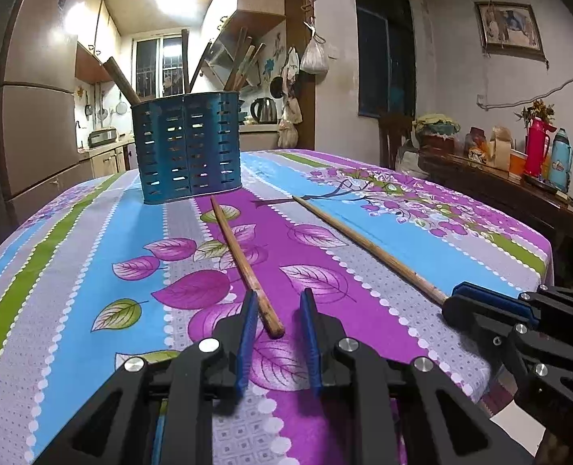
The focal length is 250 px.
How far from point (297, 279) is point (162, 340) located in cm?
8.8

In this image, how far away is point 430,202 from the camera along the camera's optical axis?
29.5cm

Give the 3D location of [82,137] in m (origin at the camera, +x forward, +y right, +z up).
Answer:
(1.879, -2.221, 1.081)

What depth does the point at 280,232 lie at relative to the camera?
0.704 ft

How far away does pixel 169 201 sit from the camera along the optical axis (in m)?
0.30

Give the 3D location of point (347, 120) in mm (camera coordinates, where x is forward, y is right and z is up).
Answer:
(1483, 403, 737)

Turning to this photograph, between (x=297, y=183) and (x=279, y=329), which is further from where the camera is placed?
(x=297, y=183)

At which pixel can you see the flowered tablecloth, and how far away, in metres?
(77, 264), 0.158 metres

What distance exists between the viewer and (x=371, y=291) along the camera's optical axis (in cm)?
14.1

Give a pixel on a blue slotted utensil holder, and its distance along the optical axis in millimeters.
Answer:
[188,148], 287 millimeters

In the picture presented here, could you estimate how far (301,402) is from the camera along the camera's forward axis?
3.09 inches

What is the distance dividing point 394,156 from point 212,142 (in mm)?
1735

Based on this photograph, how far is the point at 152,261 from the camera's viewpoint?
170mm

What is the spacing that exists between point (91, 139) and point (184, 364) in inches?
124.56

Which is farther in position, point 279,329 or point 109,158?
point 109,158

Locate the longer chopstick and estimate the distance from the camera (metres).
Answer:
(367, 246), 0.186 metres

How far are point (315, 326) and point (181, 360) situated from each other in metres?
0.05

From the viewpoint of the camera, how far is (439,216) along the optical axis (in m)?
0.25

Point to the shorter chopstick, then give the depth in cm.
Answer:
(238, 248), 17.9 cm

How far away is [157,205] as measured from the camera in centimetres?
28.8

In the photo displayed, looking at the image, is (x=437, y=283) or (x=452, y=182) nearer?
(x=437, y=283)
